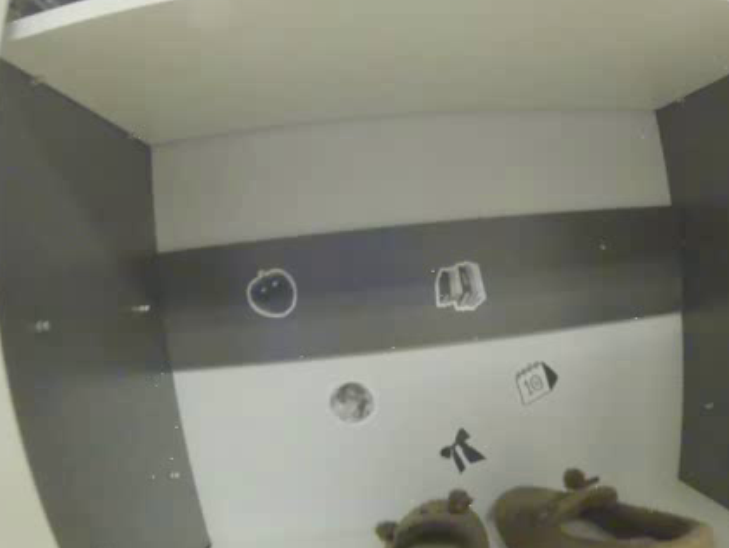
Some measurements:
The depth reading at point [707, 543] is 10.5 inches.
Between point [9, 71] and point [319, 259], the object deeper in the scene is point [319, 259].
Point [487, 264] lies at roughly 19.4 inches from the camera.
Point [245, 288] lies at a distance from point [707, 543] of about 17.1 inches.
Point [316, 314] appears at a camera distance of 19.2 inches.
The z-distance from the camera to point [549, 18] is 11.5 inches.
